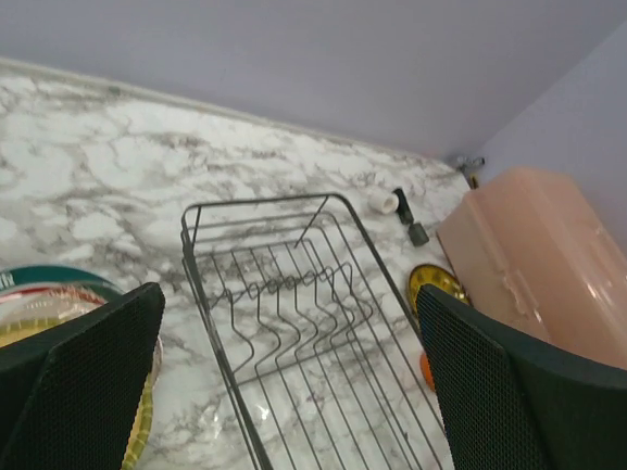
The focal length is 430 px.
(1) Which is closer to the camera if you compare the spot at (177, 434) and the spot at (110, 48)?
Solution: The spot at (177, 434) is closer.
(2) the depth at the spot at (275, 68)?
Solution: Estimated at 73.1 centimetres.
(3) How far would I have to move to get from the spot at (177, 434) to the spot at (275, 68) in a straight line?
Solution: Roughly 58.0 centimetres in a straight line.
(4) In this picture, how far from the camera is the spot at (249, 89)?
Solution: Around 75.5 centimetres.
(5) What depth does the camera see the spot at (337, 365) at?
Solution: 59.2 centimetres or so.
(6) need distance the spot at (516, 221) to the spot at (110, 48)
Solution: I get 70.4 centimetres.
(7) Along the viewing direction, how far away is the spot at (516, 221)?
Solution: About 72.3 centimetres.
